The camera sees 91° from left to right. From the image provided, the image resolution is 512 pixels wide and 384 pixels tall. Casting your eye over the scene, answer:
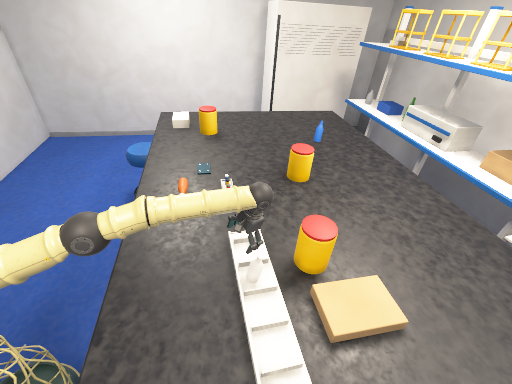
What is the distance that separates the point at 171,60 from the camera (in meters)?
3.987

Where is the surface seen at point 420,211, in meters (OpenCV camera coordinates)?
(1.082, 0.128, 1.666)

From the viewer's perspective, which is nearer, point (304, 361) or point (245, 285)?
point (304, 361)

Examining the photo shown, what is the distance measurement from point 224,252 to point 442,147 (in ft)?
6.745

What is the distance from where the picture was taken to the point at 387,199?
175.6cm

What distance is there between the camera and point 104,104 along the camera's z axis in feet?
13.666

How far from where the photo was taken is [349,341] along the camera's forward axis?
3.197ft

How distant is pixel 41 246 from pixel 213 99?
13.904ft

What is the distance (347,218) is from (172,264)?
1.044 metres

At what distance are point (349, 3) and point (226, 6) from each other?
194.9 centimetres

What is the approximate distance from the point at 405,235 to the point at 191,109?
13.134 ft

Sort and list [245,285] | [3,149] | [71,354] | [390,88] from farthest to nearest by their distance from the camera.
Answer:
[390,88] → [3,149] → [71,354] → [245,285]

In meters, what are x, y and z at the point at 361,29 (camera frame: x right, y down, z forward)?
(1.493, -2.300, 3.586)

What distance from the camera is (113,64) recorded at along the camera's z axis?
3.869 m

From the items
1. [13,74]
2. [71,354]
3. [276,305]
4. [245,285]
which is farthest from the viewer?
[13,74]

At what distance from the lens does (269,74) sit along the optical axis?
3.799 metres

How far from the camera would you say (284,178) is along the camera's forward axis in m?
1.901

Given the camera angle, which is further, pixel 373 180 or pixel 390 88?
pixel 390 88

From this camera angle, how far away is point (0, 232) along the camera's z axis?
251.3 cm

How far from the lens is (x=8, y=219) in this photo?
2663mm

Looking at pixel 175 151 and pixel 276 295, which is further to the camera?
pixel 175 151

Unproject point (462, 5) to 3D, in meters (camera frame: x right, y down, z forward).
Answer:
(2.504, -2.261, 3.072)

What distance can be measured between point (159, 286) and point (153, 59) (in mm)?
3923
